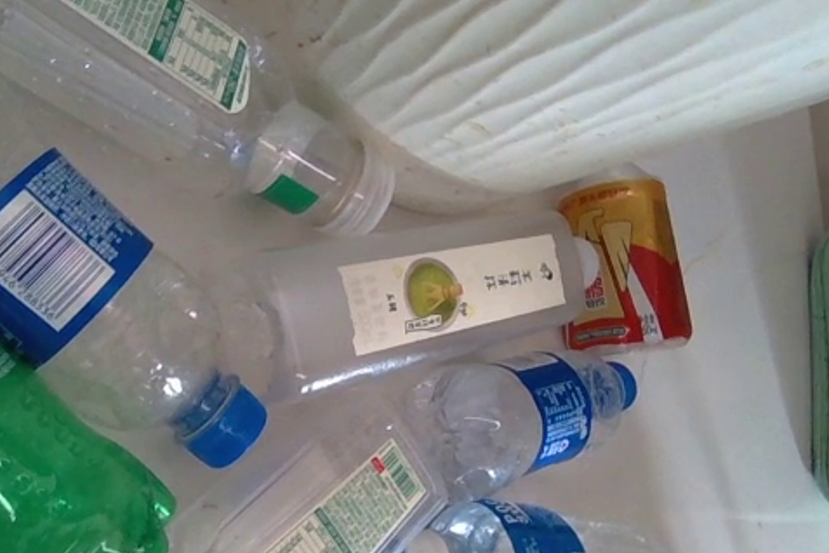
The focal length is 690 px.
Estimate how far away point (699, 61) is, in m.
0.196
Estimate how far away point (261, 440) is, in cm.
25.6
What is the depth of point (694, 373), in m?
0.477
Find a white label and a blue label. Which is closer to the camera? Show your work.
White label: pixel (437, 293), depth ≈ 27.0 cm
Blue label: pixel (46, 253), depth ≈ 19.1 cm
Comparison: 19.1 < 27.0
Answer: blue label
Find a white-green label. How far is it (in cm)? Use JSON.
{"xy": [127, 0], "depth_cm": 20.8}
